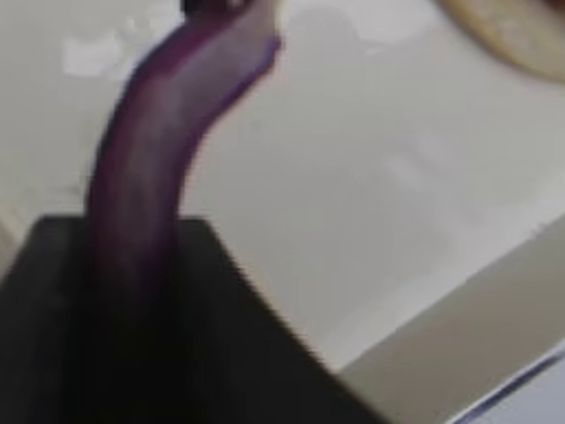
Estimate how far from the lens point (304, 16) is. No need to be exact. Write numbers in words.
twenty-two centimetres
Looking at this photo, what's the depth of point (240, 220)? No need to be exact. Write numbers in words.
twenty-four centimetres
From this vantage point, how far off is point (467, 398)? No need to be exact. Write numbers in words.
twenty-four centimetres
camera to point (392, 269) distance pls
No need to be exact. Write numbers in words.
twenty-five centimetres
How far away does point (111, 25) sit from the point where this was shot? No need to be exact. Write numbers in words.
twenty-one centimetres
